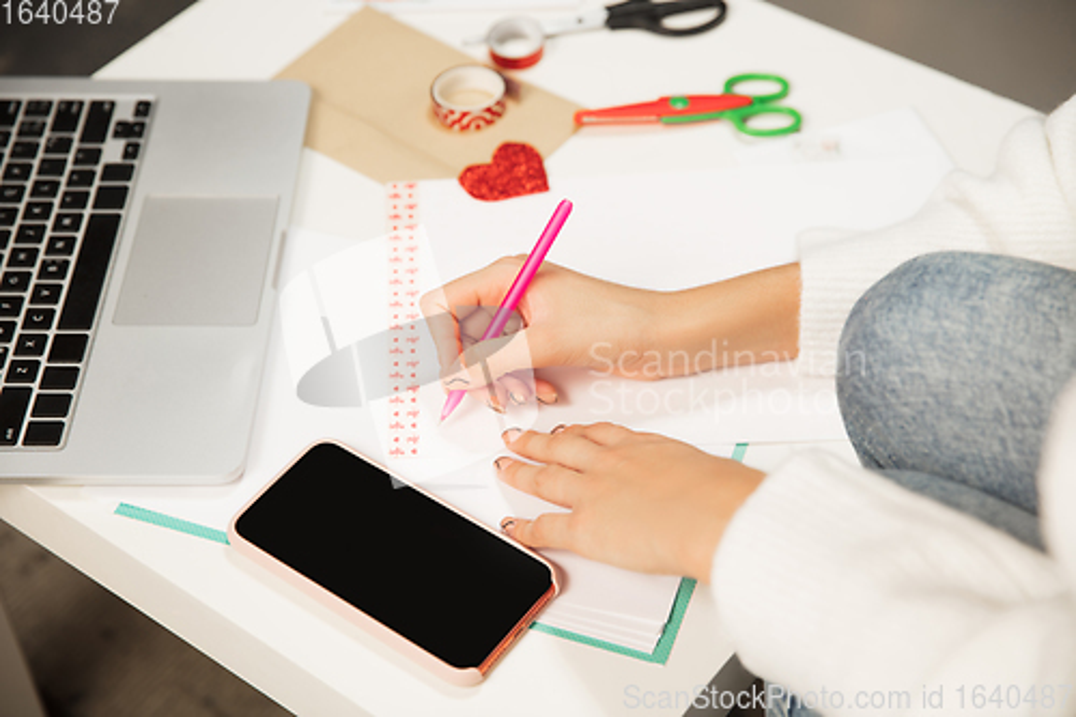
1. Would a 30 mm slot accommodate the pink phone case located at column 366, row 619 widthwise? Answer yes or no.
No
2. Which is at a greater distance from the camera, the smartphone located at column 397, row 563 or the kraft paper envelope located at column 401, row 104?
The kraft paper envelope
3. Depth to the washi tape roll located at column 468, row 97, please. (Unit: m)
~0.839 m
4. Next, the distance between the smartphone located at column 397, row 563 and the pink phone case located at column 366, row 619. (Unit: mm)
~30 mm
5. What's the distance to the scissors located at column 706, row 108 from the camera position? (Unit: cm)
~81.6 cm
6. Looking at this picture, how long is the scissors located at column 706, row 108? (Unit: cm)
~13.8 cm
